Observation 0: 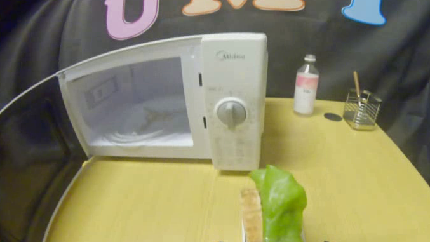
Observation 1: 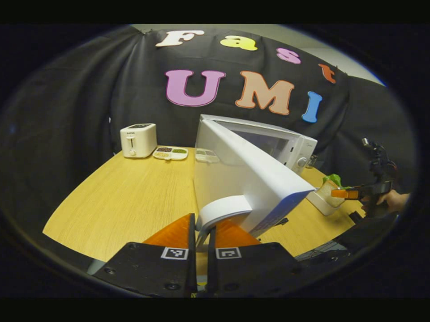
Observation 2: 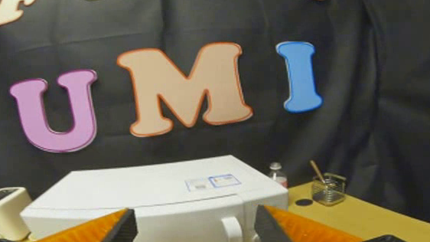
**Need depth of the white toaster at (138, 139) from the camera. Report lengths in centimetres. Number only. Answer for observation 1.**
51.2

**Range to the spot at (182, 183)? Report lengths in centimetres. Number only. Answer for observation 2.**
43.4

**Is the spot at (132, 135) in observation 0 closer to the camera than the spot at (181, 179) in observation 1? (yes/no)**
yes

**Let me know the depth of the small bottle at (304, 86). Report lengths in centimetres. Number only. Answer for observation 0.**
47.9

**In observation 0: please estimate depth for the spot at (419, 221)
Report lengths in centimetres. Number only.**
15.8

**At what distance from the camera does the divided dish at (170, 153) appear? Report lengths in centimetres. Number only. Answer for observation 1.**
66.0

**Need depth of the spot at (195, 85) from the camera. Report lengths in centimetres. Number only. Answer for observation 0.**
29.4

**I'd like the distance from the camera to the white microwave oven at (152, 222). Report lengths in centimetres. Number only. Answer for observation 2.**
31.6

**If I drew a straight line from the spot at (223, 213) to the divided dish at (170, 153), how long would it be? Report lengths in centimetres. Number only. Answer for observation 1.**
60.0

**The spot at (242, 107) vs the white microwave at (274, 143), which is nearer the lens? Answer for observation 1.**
white microwave at (274, 143)

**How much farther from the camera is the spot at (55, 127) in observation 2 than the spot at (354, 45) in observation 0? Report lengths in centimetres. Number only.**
13.3

